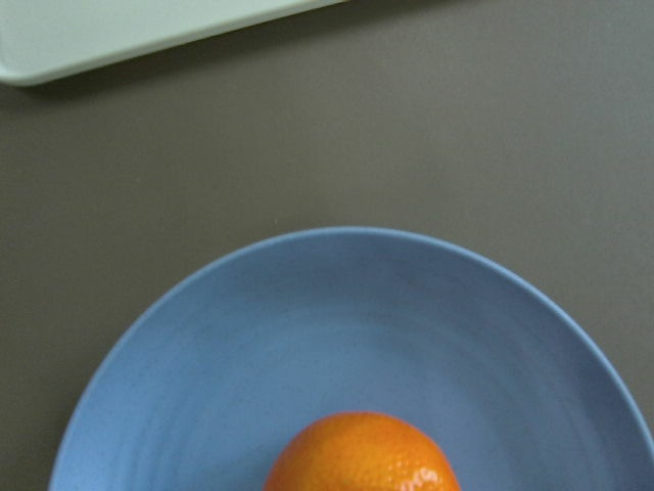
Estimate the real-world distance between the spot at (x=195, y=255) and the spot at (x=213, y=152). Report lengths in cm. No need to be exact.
around 5cm
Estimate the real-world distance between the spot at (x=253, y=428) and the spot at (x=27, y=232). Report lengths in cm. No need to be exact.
around 14cm
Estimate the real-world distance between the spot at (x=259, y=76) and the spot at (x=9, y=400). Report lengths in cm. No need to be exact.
around 19cm
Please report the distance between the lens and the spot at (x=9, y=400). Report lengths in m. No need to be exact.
around 0.21m
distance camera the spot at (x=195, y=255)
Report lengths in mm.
around 217mm
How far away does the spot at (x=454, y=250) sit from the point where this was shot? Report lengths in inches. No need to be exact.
around 7in
